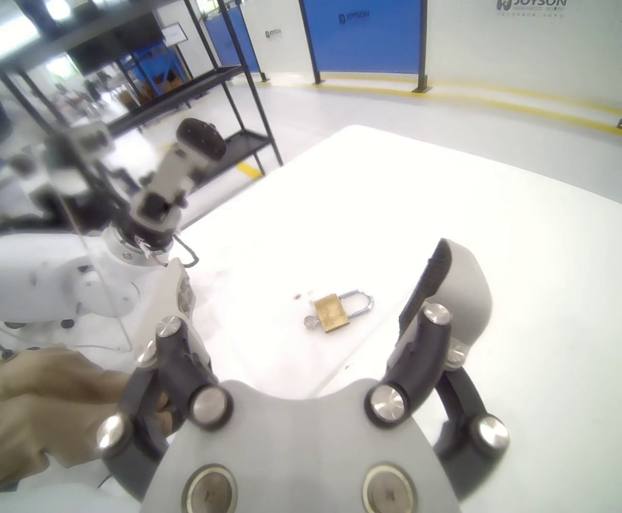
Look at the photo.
### When you look at this photo, can you tell me which of the two, the surface at 374,79 or the surface at 475,370, is positioned farther away from the camera that took it?
surface at 374,79

### When you look at this photo, can you tell me which of the two, the surface at 554,267 or the surface at 526,158, is positioned farther away from the camera that took it?
surface at 526,158

### When you look at this photo, can you tell me which of the two, the surface at 268,356 or the surface at 425,55, is positioned farther away from the camera that took it?
surface at 425,55

### How long would a straight line from the surface at 425,55 to the surface at 526,158 be, in inches?
53.9

### Please tell me the depth of the surface at 518,346 as seen from the camera. (in inches)
9.2

### How far is the surface at 554,267 to the surface at 475,370, in inches?
6.9

### How far are the surface at 374,79 and the surface at 518,346 from each other, in inches?
120.0

